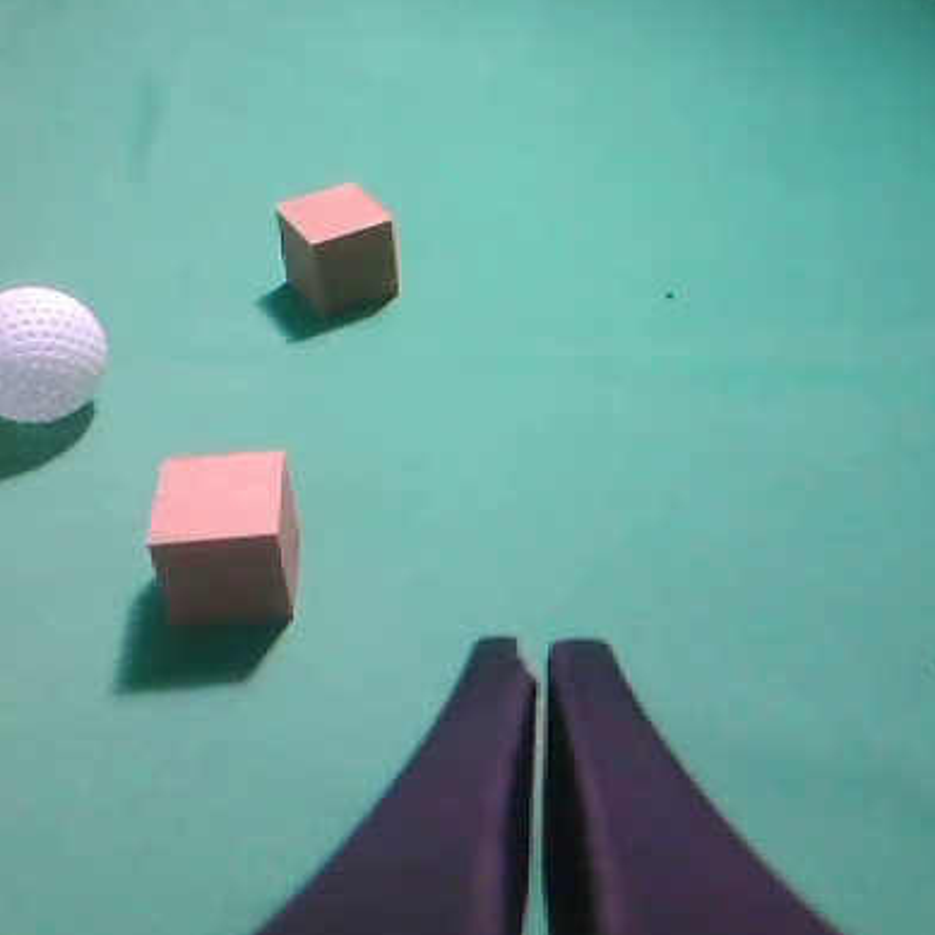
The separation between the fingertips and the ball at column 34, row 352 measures 25.3 cm.
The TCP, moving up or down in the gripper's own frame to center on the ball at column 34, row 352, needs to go 5.9 cm down.
